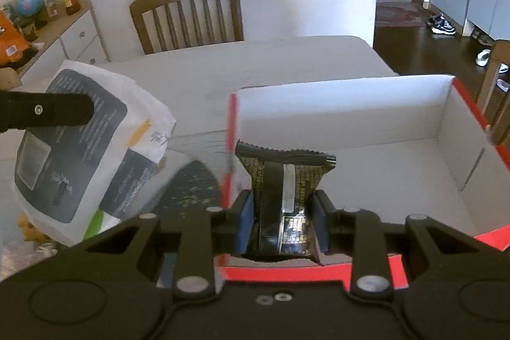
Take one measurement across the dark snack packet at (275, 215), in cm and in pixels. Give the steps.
True span ≈ 4.7 cm
Opposite edges: (269, 261), (286, 151)
Apparent span = √((286 - 269)² + (261 - 151)²) = 111 px
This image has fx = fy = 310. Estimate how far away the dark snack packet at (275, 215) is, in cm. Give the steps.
Depth = focal length × true span / apparent span = 310 × 4.7 / 111 = 13.1 cm
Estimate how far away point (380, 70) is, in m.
0.556
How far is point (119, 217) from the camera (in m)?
0.175
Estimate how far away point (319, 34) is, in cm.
136.5
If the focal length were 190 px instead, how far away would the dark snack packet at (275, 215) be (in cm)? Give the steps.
Depth = focal length × true span / apparent span = 190 × 4.7 / 111 = 8.0 cm
